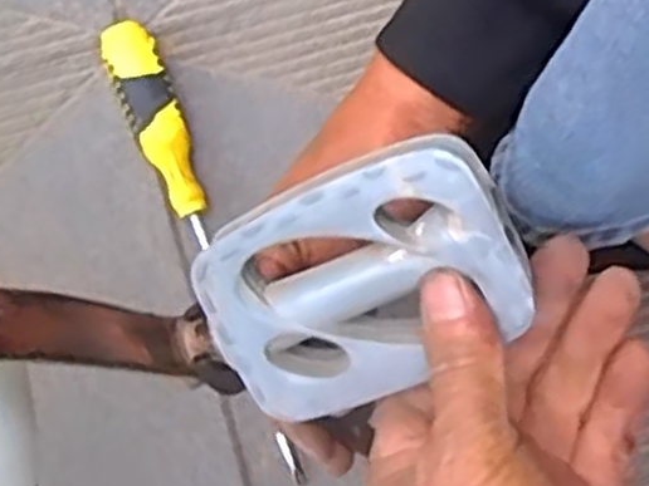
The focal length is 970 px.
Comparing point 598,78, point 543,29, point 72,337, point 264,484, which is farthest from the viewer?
point 264,484

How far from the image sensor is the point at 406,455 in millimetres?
287

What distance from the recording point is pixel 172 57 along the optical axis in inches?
20.71

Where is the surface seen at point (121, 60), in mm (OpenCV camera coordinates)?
(-105, -94, 495)

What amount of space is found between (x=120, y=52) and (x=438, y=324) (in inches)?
11.07

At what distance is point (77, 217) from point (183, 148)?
6.9 centimetres

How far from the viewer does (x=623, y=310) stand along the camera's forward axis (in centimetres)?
30.2

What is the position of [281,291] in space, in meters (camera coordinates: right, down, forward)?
(-0.014, 0.015, 0.304)

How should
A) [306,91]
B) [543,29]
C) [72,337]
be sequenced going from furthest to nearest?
[306,91]
[543,29]
[72,337]

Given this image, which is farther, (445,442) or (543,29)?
(543,29)

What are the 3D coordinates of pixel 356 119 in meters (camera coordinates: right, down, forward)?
(0.012, -0.045, 0.356)

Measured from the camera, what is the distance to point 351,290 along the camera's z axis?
11.79 inches

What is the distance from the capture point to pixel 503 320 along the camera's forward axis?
0.951 feet

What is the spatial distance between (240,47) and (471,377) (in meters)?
0.31

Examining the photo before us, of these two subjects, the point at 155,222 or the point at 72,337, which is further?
the point at 155,222

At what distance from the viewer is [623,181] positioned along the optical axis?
0.33 m

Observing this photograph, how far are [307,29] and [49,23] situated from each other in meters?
0.14

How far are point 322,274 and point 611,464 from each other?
0.11m

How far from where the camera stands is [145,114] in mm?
491

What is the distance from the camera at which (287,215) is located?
0.949ft

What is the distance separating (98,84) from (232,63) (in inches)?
2.89

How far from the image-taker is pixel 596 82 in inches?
11.65

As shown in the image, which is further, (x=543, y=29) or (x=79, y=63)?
(x=79, y=63)
